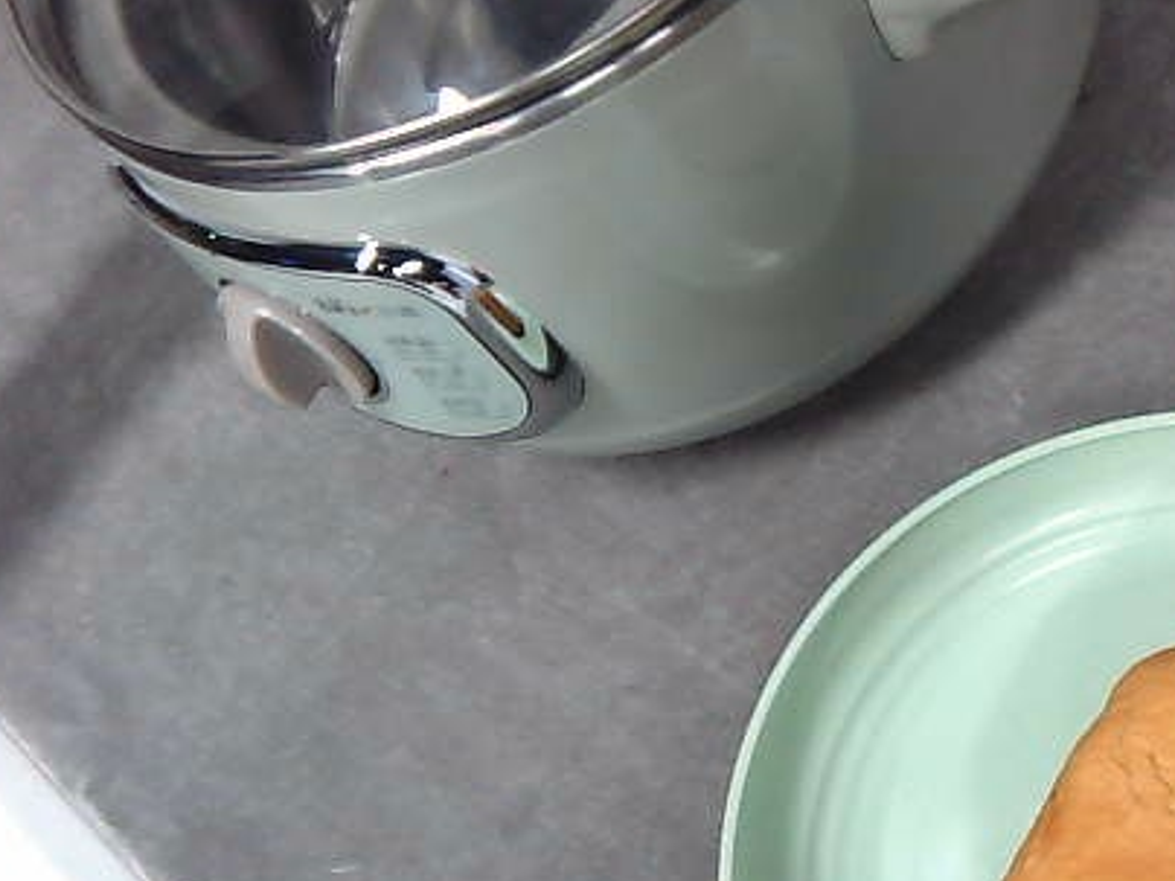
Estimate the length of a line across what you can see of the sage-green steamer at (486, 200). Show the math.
True size ≈ 20.3 cm
Edge pixels: (132, 200), (1019, 200)
Size in pixels = 1019 - 132 = 887 px
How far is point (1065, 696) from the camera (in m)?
0.30
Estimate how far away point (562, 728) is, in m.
0.35
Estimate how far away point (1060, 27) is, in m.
0.30
